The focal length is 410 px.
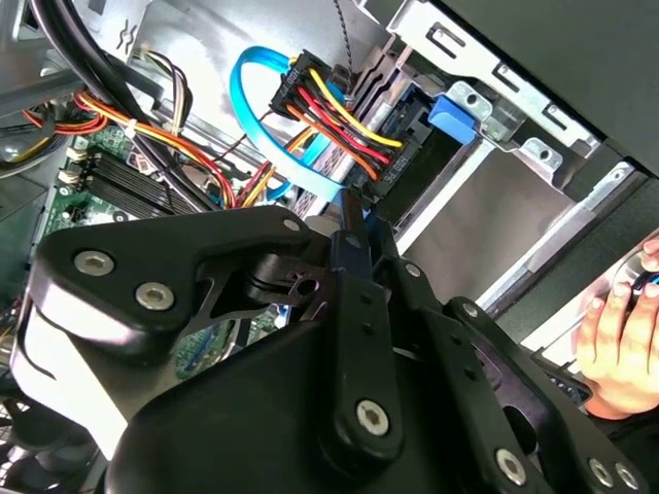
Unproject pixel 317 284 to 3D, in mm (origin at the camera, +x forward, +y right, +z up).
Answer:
(107, -3, -10)

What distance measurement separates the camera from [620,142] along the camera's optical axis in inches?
5.18

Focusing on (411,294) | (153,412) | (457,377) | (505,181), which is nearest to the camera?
(153,412)

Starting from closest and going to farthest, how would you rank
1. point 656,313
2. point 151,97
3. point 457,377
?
point 457,377 < point 151,97 < point 656,313

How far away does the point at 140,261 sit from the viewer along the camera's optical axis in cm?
7.6

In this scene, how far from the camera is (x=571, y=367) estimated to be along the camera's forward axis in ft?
1.404

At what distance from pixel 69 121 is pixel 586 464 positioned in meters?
0.313

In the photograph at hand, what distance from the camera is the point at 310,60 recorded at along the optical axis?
142mm

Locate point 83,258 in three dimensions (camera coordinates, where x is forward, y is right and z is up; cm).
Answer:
(7.1, -4.3, -0.2)

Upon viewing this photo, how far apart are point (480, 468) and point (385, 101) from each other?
135 mm

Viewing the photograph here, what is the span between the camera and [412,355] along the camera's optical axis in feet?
0.309

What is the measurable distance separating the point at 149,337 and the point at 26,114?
24.9 cm

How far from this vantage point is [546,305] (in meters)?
0.164

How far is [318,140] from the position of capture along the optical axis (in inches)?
8.99

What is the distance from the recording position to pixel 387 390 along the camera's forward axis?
0.231 feet

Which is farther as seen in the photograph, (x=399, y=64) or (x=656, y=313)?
(x=656, y=313)

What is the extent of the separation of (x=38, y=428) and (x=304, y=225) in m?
0.325

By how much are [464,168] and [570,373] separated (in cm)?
38.3

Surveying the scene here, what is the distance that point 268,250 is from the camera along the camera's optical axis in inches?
4.08

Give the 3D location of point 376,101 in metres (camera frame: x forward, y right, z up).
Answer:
(0.175, 0.020, 0.062)

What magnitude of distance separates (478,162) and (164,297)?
12.6 cm

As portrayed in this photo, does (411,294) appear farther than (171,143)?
No
